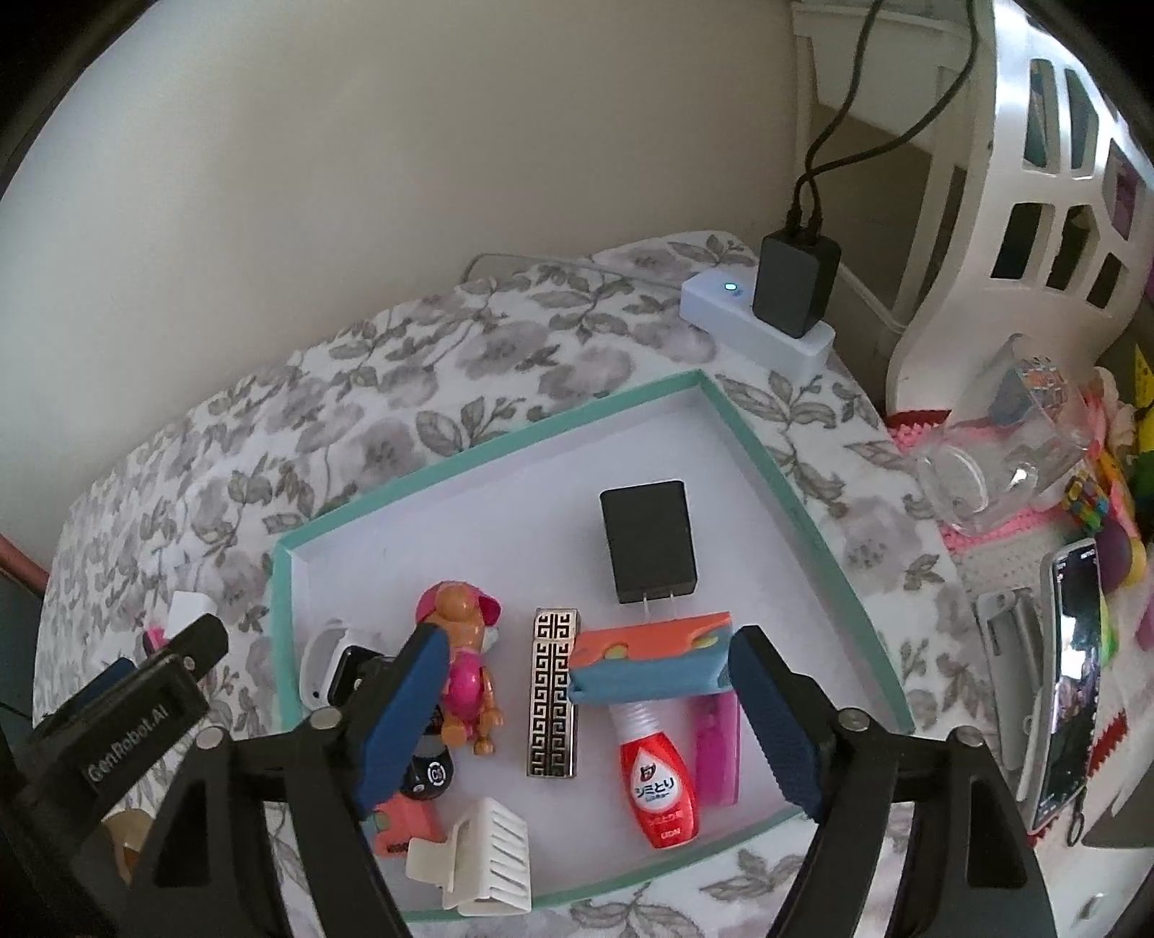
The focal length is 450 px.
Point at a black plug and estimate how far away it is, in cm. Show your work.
Pixel: (649, 540)
Edge pixels: (641, 485), (659, 599)
Size in pixels = √((659 − 641)² + (599 − 485)²) = 115 px
Actual size ≈ 5.5 cm
Distance = focal length × actual size / size in pixels = 450 × 5.5 / 115 = 21.5 cm
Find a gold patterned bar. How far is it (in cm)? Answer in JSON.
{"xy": [555, 692], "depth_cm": 18.6}
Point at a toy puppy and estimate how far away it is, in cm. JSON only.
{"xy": [465, 664], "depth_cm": 17.8}
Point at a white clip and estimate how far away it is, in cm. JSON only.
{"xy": [476, 855], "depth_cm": 13.1}
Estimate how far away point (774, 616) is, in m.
0.203
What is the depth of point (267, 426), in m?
0.343
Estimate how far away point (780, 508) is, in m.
0.218
